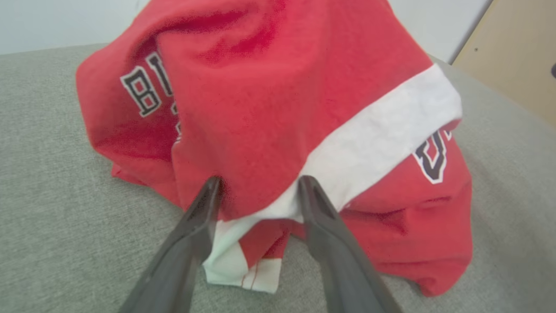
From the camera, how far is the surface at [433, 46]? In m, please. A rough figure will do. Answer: It's about 0.99 m away.
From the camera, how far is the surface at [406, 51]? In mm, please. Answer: That's 138 mm.
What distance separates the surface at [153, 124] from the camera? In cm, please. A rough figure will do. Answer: The camera is 12 cm from the surface at [153, 124].
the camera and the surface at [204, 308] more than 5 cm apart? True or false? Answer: True.
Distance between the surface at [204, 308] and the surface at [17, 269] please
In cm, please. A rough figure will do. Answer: Close to 9 cm.
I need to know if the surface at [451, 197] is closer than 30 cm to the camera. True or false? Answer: True.
